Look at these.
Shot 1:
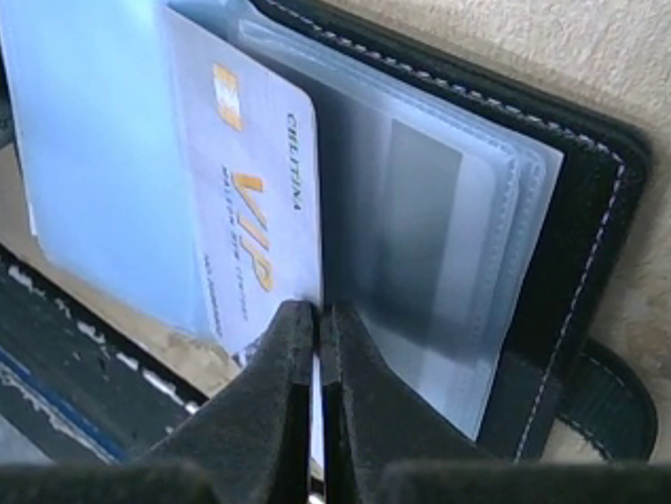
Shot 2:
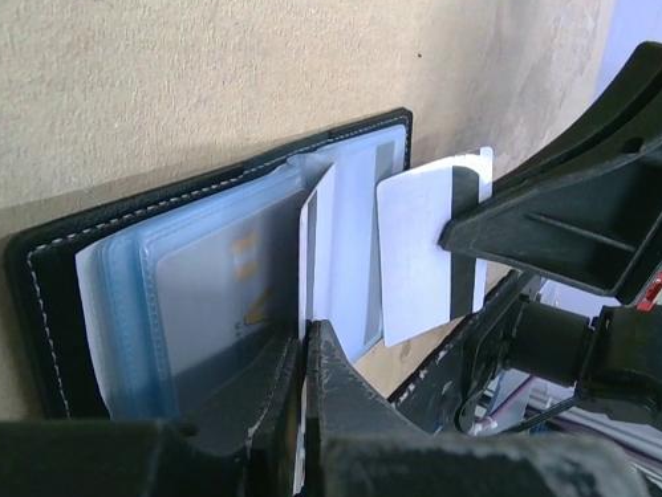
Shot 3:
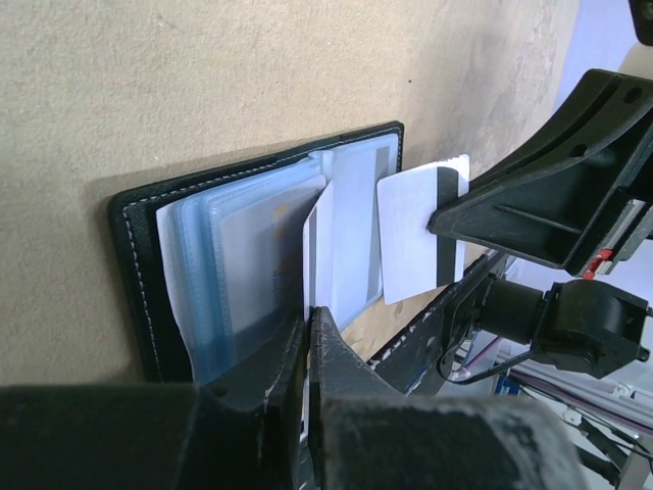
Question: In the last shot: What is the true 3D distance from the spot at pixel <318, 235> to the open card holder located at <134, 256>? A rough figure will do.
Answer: 3 inches

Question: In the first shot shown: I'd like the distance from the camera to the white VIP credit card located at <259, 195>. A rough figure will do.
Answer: 6 inches

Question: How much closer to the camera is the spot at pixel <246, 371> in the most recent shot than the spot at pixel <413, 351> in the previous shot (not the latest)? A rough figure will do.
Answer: 8 inches

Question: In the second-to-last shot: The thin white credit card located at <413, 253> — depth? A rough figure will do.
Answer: 8 inches

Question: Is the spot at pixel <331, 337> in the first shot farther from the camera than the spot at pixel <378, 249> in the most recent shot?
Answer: No

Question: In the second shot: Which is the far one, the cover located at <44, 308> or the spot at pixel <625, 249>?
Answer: The spot at pixel <625, 249>

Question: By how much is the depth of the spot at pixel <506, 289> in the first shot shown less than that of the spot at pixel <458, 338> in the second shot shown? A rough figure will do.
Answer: 8 inches

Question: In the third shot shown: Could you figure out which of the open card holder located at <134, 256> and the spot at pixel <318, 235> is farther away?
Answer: The spot at pixel <318, 235>

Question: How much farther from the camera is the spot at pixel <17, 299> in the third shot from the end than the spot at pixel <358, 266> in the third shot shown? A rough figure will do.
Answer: 4 inches

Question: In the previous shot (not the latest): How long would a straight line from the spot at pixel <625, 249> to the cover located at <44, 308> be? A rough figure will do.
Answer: 8 inches

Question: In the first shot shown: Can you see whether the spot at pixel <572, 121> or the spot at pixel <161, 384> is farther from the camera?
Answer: The spot at pixel <161, 384>

